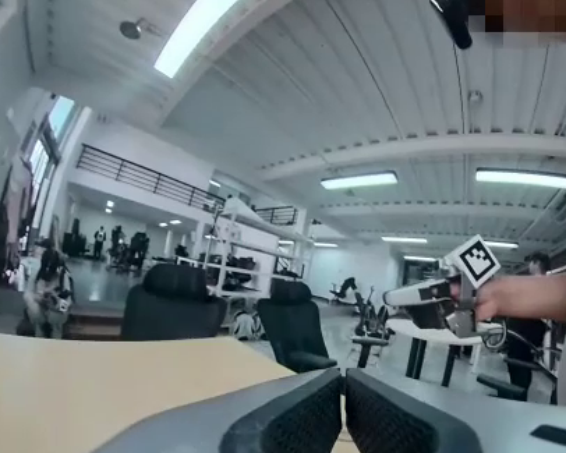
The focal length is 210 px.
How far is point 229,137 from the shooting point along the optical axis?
3104 millimetres

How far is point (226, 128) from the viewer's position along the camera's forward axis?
2.913 metres

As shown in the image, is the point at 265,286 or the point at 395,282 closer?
the point at 395,282

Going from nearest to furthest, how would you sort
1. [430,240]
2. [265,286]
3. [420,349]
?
1. [420,349]
2. [430,240]
3. [265,286]

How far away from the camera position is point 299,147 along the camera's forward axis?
9.736 ft

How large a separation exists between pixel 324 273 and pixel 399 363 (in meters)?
3.111

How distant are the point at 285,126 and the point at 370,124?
1.022 metres

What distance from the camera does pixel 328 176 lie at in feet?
11.316

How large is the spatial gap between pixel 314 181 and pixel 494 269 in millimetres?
3710

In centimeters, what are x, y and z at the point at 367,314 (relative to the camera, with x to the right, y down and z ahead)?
(110.5, 117.5, 249.4)

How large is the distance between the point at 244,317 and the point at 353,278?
2882 mm

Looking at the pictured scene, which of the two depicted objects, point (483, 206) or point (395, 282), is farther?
point (395, 282)

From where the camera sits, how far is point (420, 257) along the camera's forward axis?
407.3 cm

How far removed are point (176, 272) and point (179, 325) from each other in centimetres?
25.5

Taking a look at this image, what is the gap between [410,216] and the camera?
3.803 m

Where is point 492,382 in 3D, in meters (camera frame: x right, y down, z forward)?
(0.849, 0.635, 0.437)

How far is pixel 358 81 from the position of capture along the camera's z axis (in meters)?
1.670

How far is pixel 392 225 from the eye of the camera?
4.420 metres

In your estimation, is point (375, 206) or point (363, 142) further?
point (375, 206)

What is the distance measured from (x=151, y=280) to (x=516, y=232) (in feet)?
18.572

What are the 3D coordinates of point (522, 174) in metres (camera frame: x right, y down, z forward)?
(2.304, -0.681, 1.286)

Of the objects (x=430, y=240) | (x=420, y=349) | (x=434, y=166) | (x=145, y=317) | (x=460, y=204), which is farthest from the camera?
(x=430, y=240)

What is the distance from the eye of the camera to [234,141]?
3185mm
